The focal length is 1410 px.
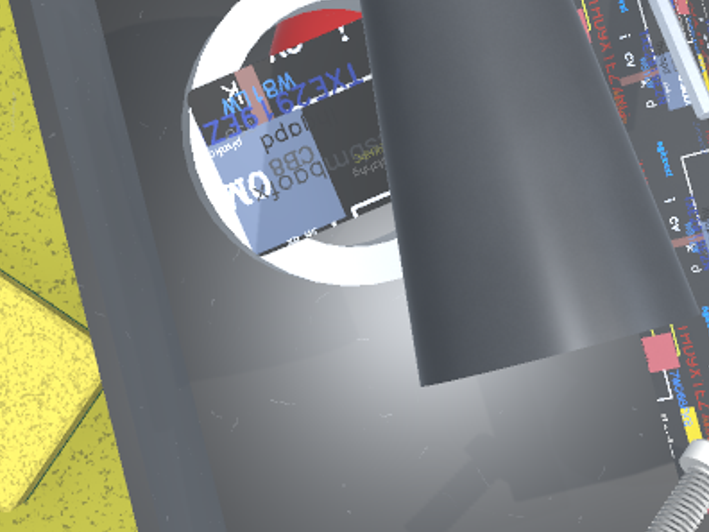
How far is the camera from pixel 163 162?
1.696ft

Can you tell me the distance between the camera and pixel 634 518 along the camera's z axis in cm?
51.7

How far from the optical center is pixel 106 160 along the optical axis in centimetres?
42.8

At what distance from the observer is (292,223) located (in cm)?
41.9

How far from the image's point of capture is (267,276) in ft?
1.69

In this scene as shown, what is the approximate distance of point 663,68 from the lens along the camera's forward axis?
0.43m
